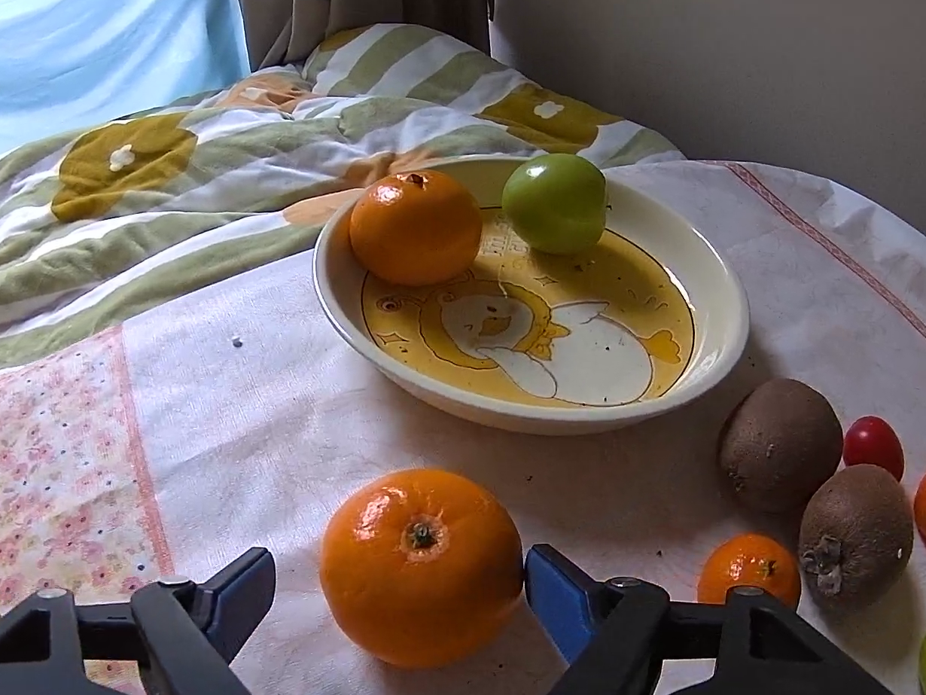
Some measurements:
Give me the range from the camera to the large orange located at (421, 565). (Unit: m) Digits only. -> 0.135
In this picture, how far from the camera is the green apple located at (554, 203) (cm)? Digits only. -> 24.9
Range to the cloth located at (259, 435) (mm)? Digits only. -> 223
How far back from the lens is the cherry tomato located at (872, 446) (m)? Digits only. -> 0.179
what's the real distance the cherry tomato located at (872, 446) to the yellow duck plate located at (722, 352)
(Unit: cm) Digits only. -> 8.6
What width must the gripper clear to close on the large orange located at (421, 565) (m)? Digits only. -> 0.054
